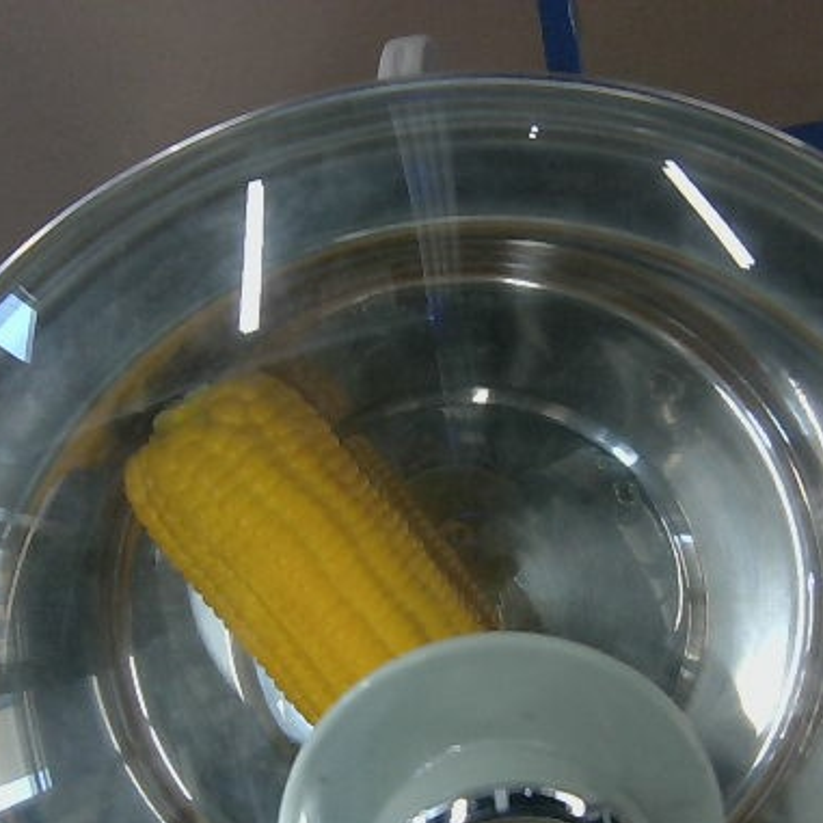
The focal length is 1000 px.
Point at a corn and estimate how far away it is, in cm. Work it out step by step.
Pixel: (297, 554)
Edges: (215, 612), (380, 473)
Size in the image = √((380 - 215)² + (612 - 473)²) = 216 px
Physical size ≈ 5.2 cm
Distance from the camera = focal length × physical size / size in the image = 1000 × 5.2 / 216 = 24.1 cm
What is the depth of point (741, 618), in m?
0.273
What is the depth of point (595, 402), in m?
0.265
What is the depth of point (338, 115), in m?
0.174
